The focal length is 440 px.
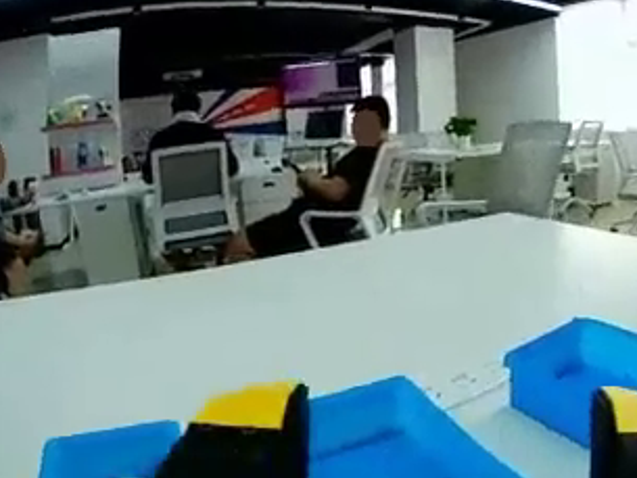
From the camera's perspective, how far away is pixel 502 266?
2.458ft

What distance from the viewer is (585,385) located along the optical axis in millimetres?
364

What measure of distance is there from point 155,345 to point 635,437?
61.6 centimetres

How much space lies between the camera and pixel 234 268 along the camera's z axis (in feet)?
3.042

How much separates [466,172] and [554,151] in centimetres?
233.5

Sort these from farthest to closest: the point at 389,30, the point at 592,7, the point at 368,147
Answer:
the point at 389,30 > the point at 592,7 > the point at 368,147

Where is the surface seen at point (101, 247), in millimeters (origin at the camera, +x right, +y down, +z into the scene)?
(-1536, 94, 2823)

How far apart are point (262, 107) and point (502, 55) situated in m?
2.894

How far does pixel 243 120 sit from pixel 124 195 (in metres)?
2.283

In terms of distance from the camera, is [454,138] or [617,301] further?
[454,138]

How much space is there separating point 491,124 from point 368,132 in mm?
3421

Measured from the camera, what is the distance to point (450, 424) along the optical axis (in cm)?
28.9

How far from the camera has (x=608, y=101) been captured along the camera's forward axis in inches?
145.26

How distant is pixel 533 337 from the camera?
1.592 feet

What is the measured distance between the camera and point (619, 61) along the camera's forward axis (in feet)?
11.412

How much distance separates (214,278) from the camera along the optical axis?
2.864ft

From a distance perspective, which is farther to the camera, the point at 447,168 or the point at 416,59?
the point at 416,59

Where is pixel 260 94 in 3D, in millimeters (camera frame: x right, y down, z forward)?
(-719, -1598, 4834)

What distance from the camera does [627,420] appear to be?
2.90 inches

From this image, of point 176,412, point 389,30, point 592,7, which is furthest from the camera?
point 389,30

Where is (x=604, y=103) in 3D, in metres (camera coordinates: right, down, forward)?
(2.943, -1.408, 3.742)

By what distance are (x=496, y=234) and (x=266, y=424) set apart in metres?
0.960

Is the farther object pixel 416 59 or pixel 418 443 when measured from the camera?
pixel 416 59
